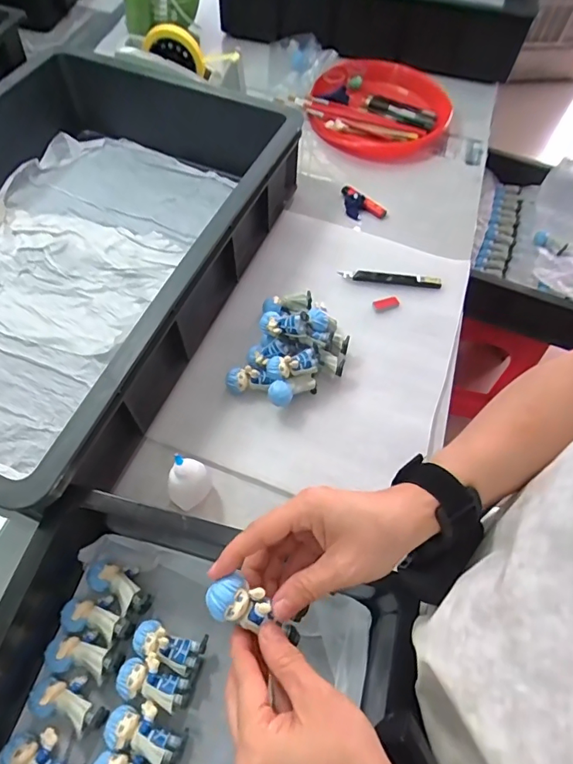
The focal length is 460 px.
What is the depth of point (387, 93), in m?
0.79
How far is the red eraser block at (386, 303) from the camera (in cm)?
62.4
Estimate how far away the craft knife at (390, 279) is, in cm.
64.3
